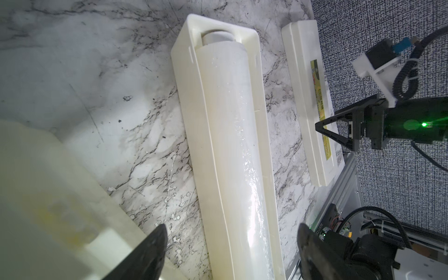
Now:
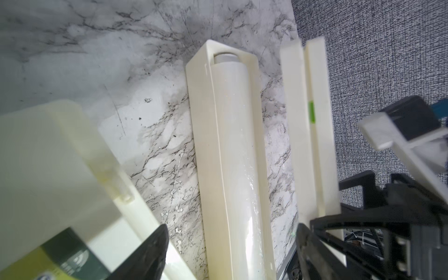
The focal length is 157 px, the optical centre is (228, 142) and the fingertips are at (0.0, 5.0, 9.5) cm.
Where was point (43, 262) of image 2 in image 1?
out of view
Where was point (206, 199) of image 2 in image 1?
[206, 204]
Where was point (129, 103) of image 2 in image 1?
[105, 104]
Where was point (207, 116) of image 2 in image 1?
[197, 113]
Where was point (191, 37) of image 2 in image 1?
[176, 14]
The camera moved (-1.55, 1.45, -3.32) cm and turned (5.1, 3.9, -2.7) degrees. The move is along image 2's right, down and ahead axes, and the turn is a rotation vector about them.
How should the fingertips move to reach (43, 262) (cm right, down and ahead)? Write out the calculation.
Match in image 1: out of view, so can't triangulate
Estimated depth: about 8.2 cm
Right of the camera: about -9.7 cm
Down from the camera: about 5.9 cm
From the fingertips = (right, down, depth) - fingertips = (-9.7, 5.9, 8.2) - (0.0, 5.0, 9.5) = (-9.7, 0.9, -1.3) cm
Is that point where the fingertips would close? no
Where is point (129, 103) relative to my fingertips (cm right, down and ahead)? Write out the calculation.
Match in image 1: (105, 104)
Lens distortion: small
Without the rotation = (105, 104) rotated by (-5.1, -3.9, 2.7) degrees = (91, 111)
Parallax in x = 91 - 129 = -38 px
Pixels from centre = 91 - 228 = -137 px
Depth = (focal length * move right - pixels from centre * move ahead) / parallax = (157 * (-1.55) - (-137) * (-3.32)) / (-38) = (-243.35 - 454.84) / (-38) = -698.19 / (-38) = 18.4 cm
Right of the camera: about -11.6 cm
Down from the camera: about -4.4 cm
From the fingertips = (right, down, depth) - fingertips = (-11.6, -4.4, 18.4) - (0.0, 5.0, 9.5) = (-11.6, -9.4, 8.9) cm
Is that point where the fingertips would close? no
